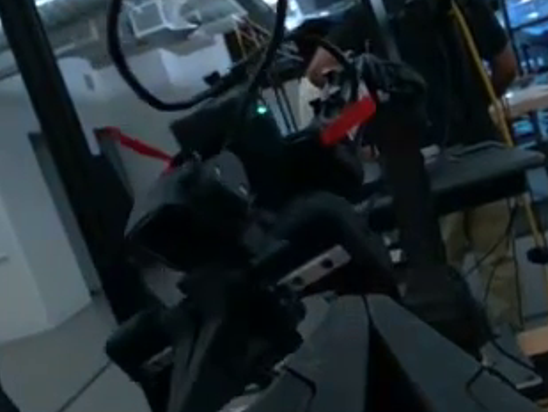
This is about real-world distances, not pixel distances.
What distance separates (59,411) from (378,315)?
367.6 centimetres

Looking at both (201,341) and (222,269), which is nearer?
(201,341)

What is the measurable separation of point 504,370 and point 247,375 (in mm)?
476

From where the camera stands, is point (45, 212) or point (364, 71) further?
point (45, 212)

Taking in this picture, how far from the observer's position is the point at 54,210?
5758 millimetres

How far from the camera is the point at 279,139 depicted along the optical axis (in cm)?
38.9

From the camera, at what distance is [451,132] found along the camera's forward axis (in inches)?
50.97

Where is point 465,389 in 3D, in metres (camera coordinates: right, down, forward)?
(0.022, 0.021, 0.065)

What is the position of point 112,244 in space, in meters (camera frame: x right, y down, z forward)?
(-0.186, 0.045, 0.680)

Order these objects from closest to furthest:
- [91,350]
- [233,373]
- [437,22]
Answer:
[233,373] < [437,22] < [91,350]

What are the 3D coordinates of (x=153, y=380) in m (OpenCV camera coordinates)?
(-0.076, 0.112, 0.371)

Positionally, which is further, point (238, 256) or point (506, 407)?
point (238, 256)

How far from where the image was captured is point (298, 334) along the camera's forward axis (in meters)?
0.316

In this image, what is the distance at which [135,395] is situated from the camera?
3.210m

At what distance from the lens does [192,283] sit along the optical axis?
0.337m

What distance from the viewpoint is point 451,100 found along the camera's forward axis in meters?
1.283

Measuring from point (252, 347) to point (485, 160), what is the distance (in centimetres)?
91.2

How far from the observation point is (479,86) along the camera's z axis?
127.1 centimetres

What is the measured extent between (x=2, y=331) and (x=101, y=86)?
2.407 meters

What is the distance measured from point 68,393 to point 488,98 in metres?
3.230

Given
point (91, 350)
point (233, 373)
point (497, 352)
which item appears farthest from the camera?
point (91, 350)

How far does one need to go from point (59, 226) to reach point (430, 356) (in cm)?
604.9

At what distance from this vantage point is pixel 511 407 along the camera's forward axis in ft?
0.200
